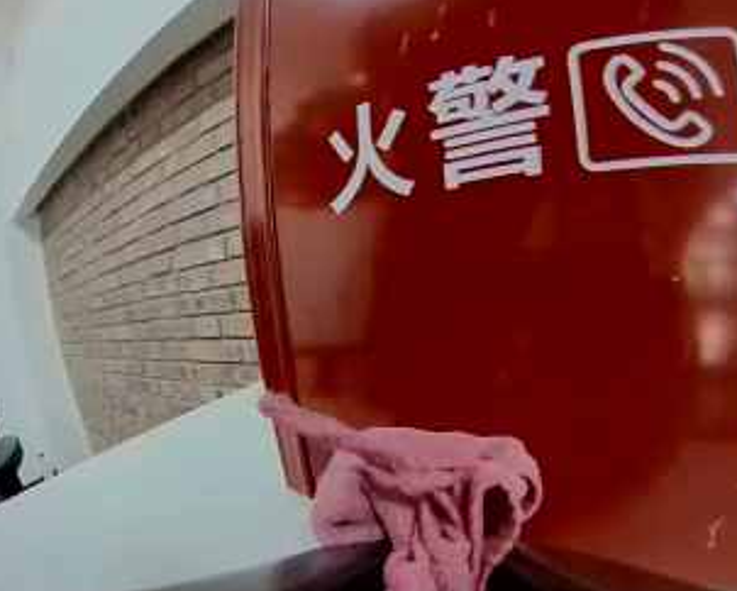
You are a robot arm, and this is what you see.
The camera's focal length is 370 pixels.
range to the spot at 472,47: 4 inches
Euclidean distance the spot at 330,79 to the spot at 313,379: 5 inches
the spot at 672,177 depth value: 3 inches
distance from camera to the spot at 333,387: 6 inches
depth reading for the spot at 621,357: 3 inches
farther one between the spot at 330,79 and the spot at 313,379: the spot at 313,379
